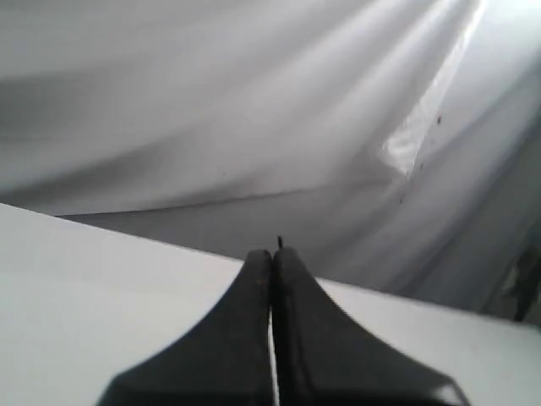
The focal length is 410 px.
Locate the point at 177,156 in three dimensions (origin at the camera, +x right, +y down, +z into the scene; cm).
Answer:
(-21.8, -6.5, 99.5)

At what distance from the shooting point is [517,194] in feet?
3.774

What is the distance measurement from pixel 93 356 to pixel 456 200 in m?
1.071

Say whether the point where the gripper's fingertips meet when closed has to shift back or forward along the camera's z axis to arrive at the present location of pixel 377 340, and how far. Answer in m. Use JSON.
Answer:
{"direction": "back", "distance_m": 0.050}

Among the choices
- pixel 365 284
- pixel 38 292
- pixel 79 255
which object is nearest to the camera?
pixel 38 292

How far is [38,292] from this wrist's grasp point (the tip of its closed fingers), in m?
0.494

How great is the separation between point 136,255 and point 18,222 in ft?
0.594

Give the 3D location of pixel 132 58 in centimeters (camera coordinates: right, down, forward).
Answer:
(-28.9, -26.5, 88.5)

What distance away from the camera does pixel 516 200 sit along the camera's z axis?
115.1 centimetres

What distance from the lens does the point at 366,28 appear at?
97.3 cm

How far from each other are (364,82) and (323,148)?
19.0 centimetres

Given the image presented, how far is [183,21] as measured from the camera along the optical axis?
87.8 centimetres

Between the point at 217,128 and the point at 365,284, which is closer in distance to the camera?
the point at 217,128

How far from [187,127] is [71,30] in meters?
0.298

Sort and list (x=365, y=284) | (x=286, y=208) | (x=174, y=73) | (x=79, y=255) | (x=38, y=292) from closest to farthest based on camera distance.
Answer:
(x=38, y=292), (x=79, y=255), (x=174, y=73), (x=286, y=208), (x=365, y=284)

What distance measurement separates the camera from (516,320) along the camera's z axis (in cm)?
112.4

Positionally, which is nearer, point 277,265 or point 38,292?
point 277,265

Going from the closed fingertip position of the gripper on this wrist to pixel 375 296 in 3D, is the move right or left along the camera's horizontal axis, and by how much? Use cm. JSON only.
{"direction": "right", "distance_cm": 20.7}

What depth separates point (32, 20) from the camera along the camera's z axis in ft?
2.676

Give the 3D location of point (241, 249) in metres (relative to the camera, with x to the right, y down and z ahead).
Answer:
(-0.076, 0.179, 1.149)

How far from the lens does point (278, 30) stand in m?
0.929

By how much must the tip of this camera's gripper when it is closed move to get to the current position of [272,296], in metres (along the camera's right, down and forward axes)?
(-0.001, -0.004, -0.016)

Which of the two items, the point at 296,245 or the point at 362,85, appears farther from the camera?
the point at 296,245

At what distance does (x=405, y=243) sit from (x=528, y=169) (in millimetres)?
384

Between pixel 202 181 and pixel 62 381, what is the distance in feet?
2.164

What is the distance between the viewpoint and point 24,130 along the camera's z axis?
89.1cm

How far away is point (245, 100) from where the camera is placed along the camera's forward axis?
976 mm
